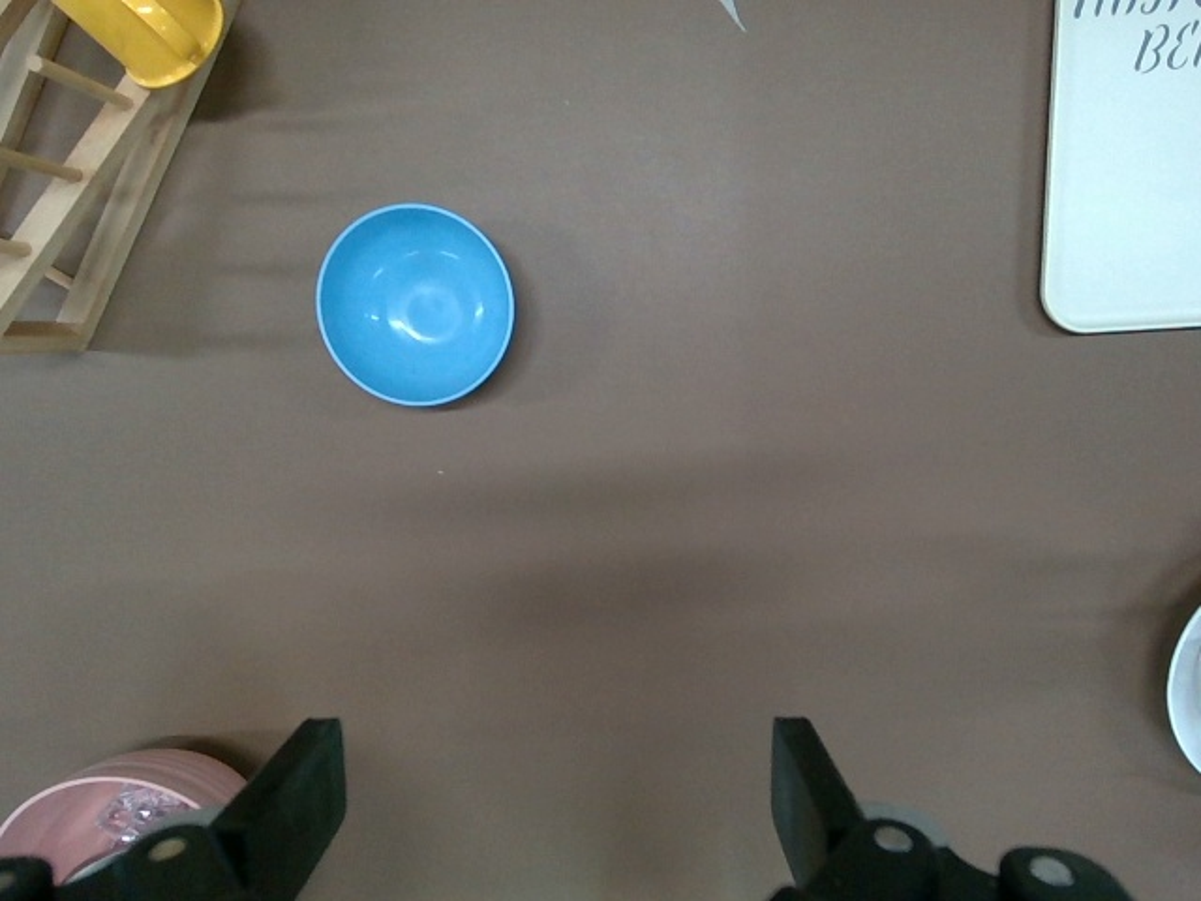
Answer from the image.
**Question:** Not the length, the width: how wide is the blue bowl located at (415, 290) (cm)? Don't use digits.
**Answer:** thirteen centimetres

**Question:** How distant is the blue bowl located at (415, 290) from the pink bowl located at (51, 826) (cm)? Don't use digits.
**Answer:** fifty-one centimetres

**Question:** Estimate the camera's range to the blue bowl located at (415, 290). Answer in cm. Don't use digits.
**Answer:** fifty-three centimetres

